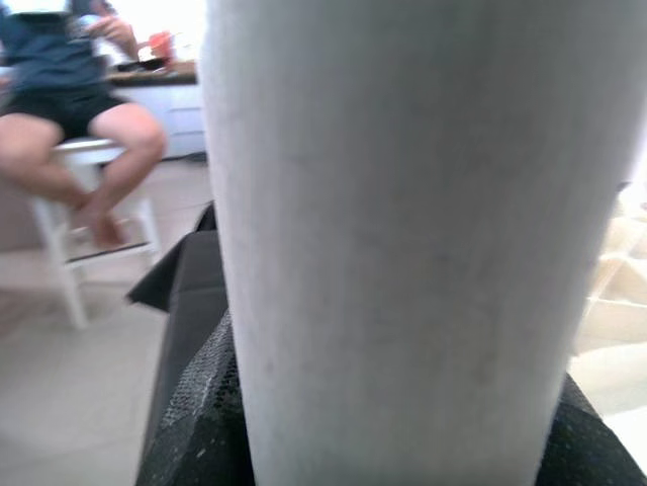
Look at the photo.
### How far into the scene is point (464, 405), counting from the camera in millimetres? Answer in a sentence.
I'd say 56 millimetres.

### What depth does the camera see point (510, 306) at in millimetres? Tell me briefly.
Roughly 51 millimetres.

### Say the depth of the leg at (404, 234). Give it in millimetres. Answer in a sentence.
It's roughly 46 millimetres from the lens.

